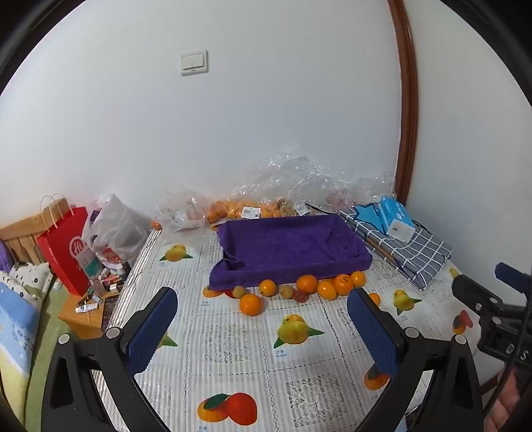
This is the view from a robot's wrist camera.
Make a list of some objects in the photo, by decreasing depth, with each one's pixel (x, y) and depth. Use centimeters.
- clear plastic bag: [365, 191]; 70.1 cm
- white plastic bag: [117, 235]; 53.8 cm
- purple fabric tray: [283, 250]; 49.6 cm
- clear plastic bag: [184, 209]; 48.5 cm
- blue tissue pack: [397, 224]; 47.4 cm
- black checkered cloth: [420, 260]; 41.2 cm
- orange fruit: [207, 292]; 38.7 cm
- orange fruit: [358, 278]; 37.8 cm
- orange fruit: [268, 287]; 37.2 cm
- orange fruit: [308, 283]; 36.9 cm
- orange fruit: [325, 289]; 36.2 cm
- orange fruit: [343, 283]; 36.1 cm
- orange fruit: [250, 304]; 33.4 cm

